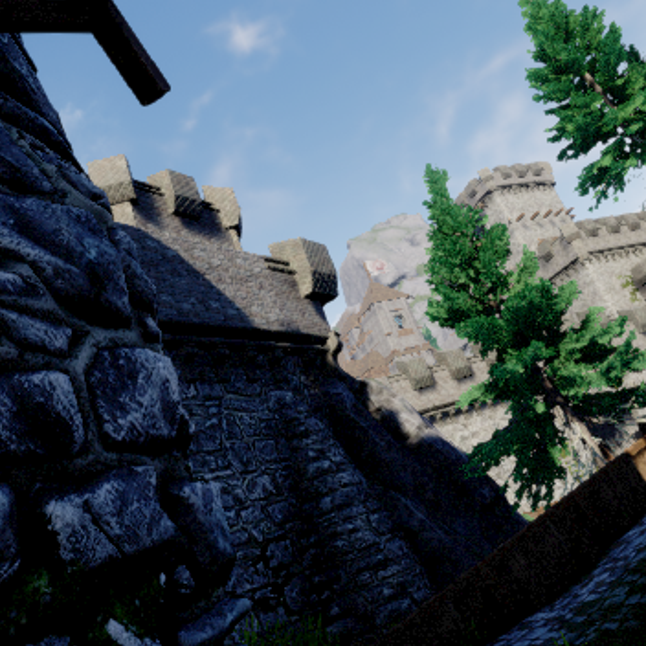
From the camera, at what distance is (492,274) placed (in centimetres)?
1602

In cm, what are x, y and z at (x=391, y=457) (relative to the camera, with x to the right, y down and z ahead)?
(178, 363, 1605)

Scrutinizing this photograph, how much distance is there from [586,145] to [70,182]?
2624 cm

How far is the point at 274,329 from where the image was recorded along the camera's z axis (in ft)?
51.5

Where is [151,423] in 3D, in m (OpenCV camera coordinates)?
(-0.66, 0.38, 2.18)

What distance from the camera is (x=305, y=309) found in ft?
57.6

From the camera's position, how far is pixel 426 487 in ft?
52.1

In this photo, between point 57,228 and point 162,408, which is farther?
point 162,408

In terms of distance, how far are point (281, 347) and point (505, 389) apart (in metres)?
6.35

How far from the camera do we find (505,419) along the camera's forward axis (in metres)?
38.7

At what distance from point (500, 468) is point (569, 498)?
980 inches

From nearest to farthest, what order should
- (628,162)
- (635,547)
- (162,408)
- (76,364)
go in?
(76,364), (162,408), (635,547), (628,162)

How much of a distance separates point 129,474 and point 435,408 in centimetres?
3596

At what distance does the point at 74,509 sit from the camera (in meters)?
1.66

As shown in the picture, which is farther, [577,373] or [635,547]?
[577,373]

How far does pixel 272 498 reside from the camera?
13.5 m

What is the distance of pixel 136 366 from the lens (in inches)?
89.0

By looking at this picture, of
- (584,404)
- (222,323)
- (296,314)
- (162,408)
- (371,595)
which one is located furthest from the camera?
(296,314)

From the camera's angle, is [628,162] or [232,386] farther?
[628,162]

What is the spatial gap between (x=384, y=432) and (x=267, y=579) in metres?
5.79

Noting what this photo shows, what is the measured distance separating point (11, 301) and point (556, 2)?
2795cm

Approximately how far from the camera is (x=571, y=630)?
9.14 meters

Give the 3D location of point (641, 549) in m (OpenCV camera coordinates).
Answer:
(5.43, 3.90, 10.62)
